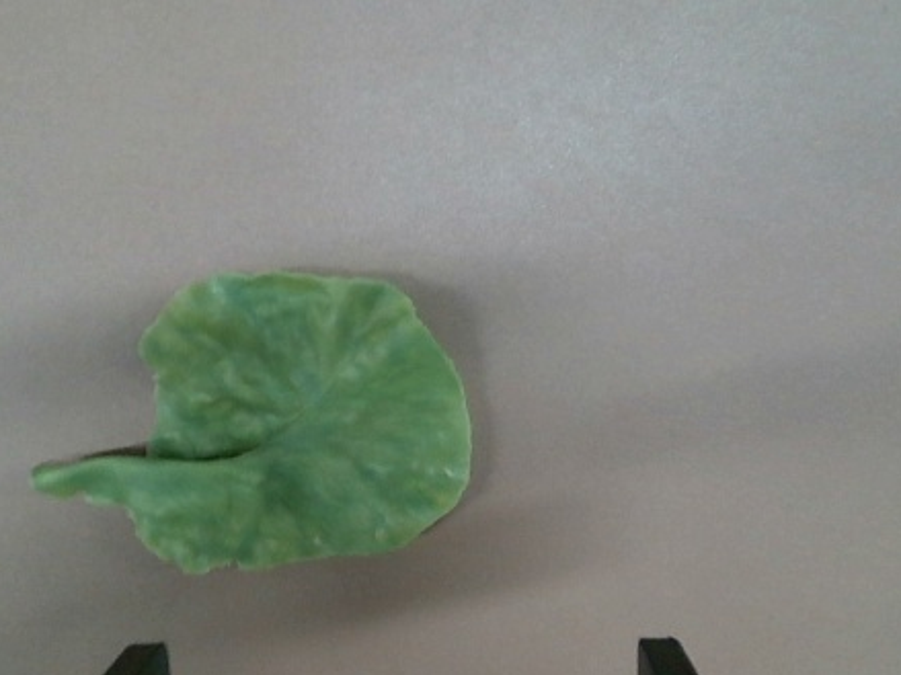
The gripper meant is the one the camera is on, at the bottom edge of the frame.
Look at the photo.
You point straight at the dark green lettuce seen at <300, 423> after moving 4.2 centimetres left and 2.6 centimetres up.
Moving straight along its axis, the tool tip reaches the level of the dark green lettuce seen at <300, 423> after 11.4 centimetres.
